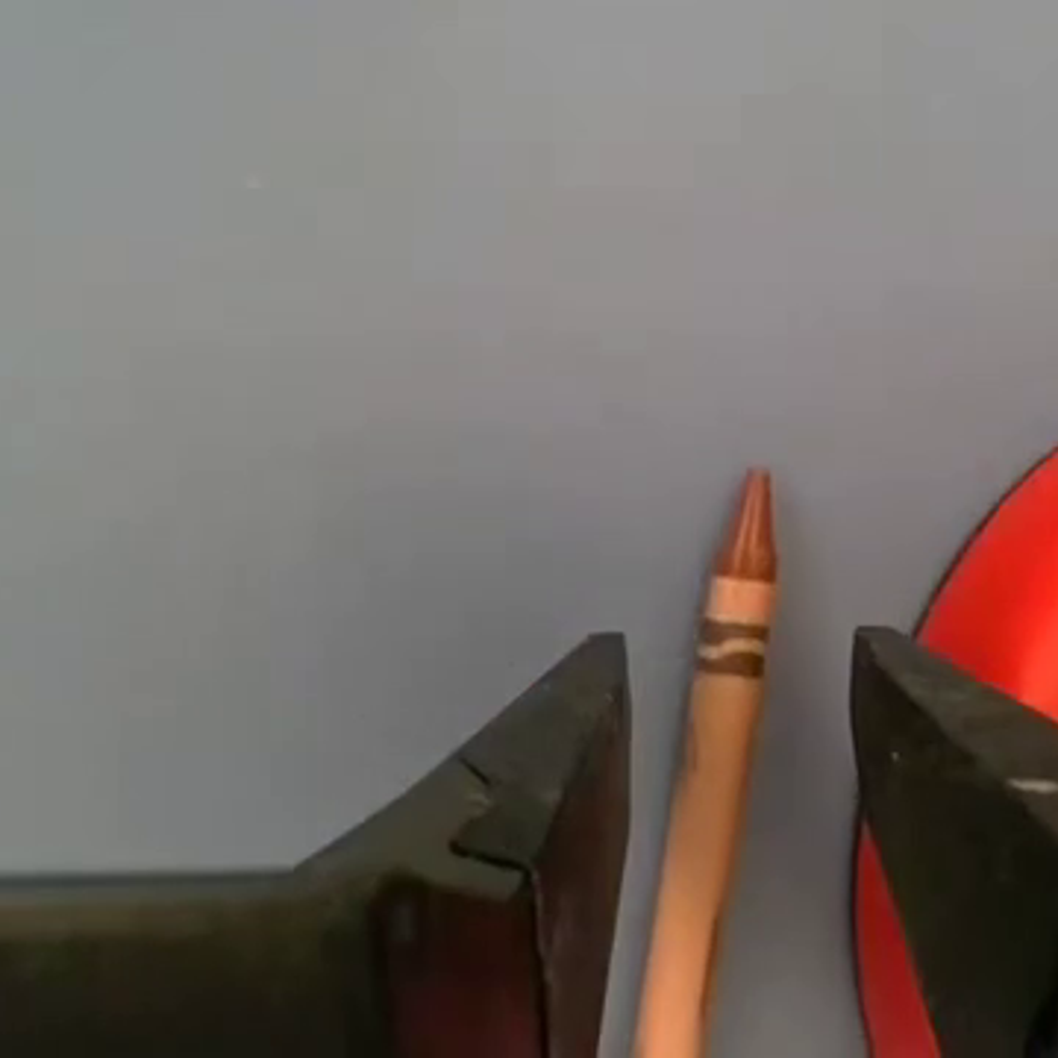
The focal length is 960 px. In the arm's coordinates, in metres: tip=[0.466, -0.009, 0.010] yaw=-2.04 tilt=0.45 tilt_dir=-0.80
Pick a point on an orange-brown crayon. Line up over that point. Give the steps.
Orange-brown crayon: pixel (742, 601)
Spot straight below the gripper: (723, 688)
Error right in the picture ~ 0.002 m
Error up in the picture ~ 0.011 m
Picture right, in the arm's axes = (cos(yaw), sin(yaw)) = (cos(-2.04), sin(-2.04)) = (-0.452, -0.892)
Picture up, in the arm's axes = (-sin(yaw), cos(yaw)) = (0.892, -0.452)
Move = error right * picture right + error up * picture up = 0.002 * (-0.452, -0.892) + 0.011 * (0.892, -0.452) = (0.009, -0.007) m
New position = tip + move = (0.466, -0.009) + (0.009, -0.007) = (0.475, -0.016) m
Distance to move = sqrt(0.009**2 + (-0.007)**2) = 0.011 m
Lined up already (within 0.02 m)? 0.011 < 0.02, so yes
